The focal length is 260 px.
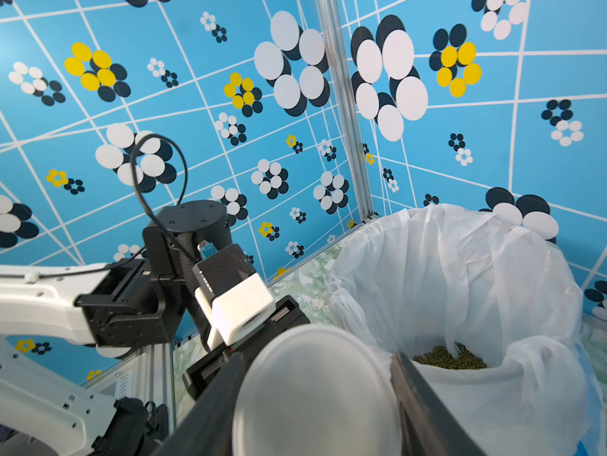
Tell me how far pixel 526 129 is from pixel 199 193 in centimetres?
69.0

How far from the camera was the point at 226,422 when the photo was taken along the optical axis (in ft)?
0.253

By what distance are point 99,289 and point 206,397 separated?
261 millimetres

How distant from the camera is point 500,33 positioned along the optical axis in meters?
0.394

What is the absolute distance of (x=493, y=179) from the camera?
0.509 m

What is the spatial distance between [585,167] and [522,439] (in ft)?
1.374

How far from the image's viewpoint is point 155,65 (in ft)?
1.735

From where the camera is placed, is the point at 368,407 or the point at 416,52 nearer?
the point at 368,407

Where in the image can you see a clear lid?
[314, 395]

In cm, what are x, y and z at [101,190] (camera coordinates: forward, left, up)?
(55.4, 43.1, 7.6)

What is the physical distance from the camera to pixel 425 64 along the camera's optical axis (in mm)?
517

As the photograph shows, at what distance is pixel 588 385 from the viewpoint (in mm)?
183

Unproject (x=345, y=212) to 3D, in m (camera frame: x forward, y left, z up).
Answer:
(0.911, -0.155, 0.054)

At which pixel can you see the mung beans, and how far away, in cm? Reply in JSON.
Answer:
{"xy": [450, 357], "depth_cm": 44.5}

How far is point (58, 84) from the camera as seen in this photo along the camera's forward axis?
474 millimetres

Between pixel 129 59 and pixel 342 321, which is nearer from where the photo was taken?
pixel 342 321

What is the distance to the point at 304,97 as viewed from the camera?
701 mm

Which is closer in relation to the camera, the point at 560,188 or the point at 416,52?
the point at 560,188

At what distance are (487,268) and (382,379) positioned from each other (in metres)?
0.331
